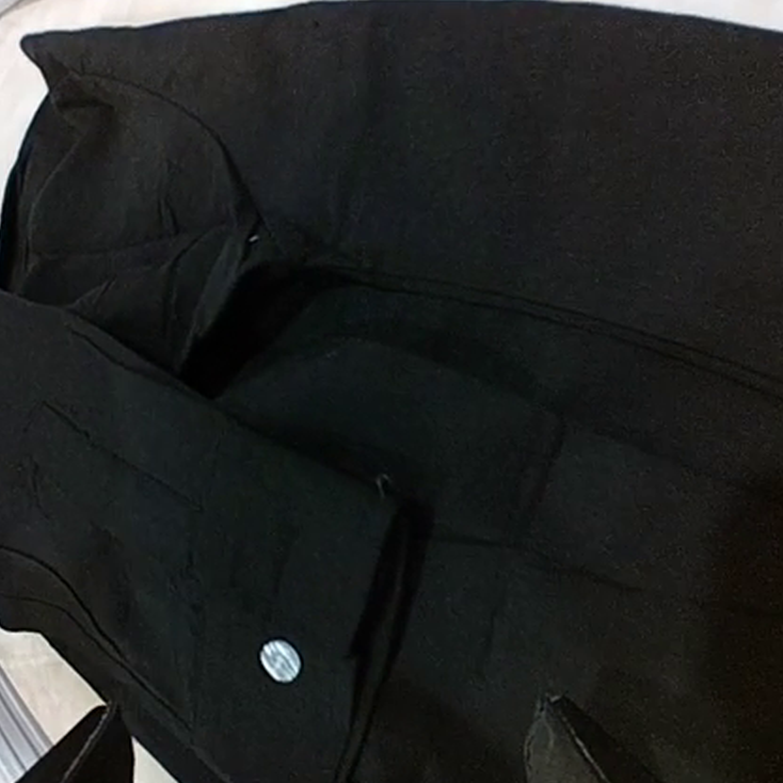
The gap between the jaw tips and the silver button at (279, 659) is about seventy-four millimetres.
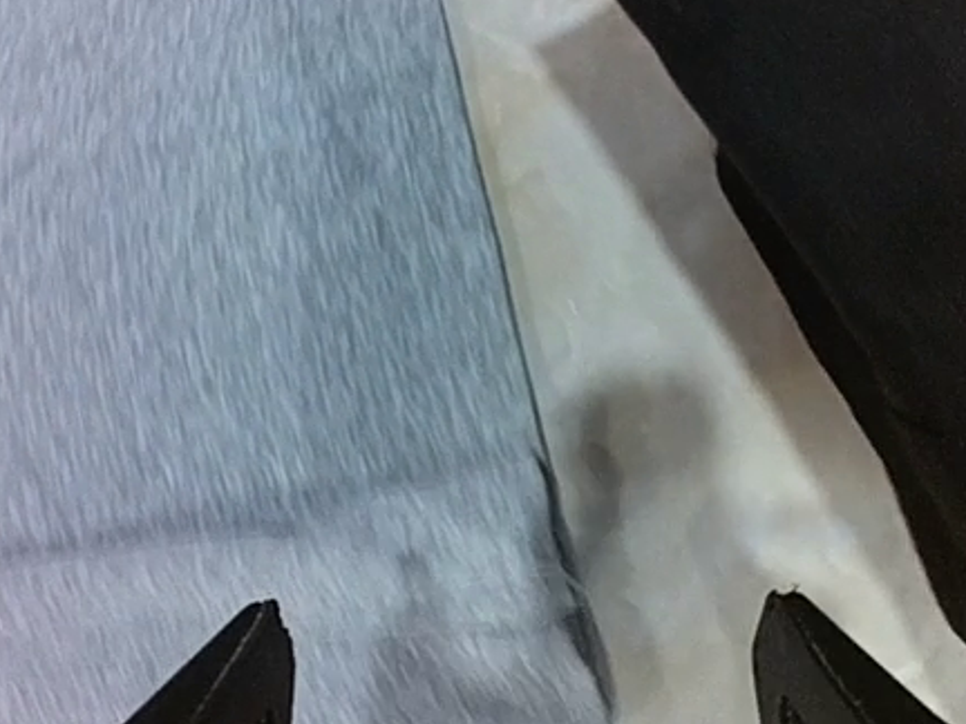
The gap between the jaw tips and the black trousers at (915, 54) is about ninety-two millimetres.
